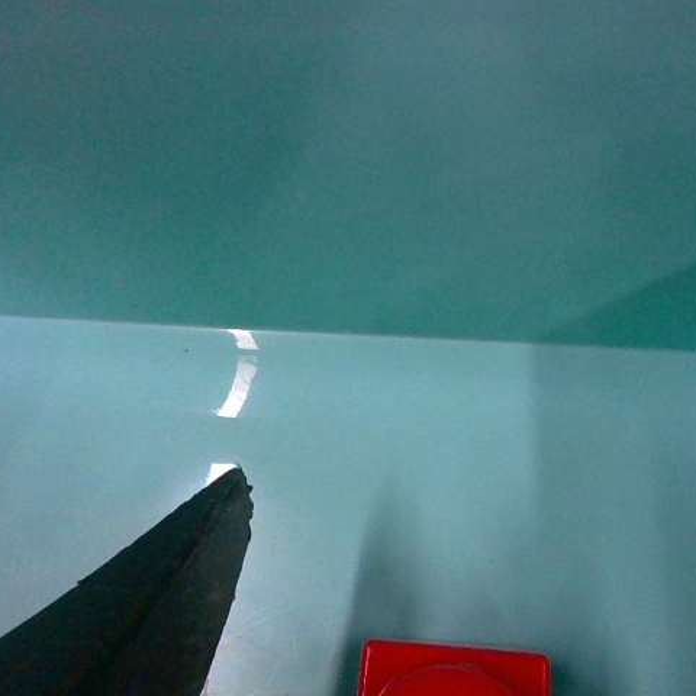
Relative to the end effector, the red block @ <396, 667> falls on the left.
